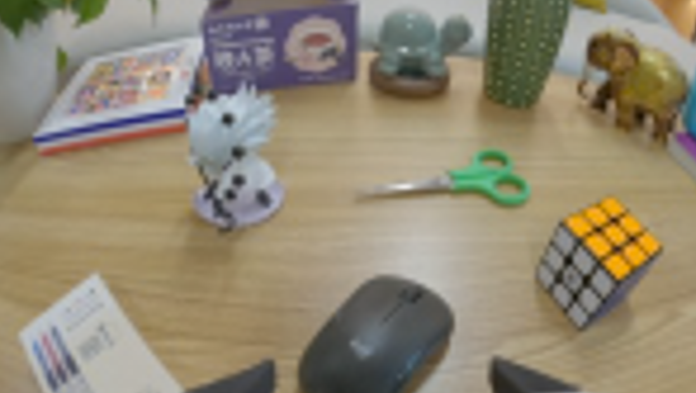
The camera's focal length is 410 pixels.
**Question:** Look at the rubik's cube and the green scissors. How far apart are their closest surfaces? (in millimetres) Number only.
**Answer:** 65

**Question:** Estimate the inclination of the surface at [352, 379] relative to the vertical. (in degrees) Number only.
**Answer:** 61

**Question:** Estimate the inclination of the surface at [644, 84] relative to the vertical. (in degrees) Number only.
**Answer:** 8

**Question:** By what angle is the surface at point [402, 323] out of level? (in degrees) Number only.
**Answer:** 17

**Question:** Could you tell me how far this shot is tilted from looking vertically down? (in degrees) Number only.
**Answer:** 47

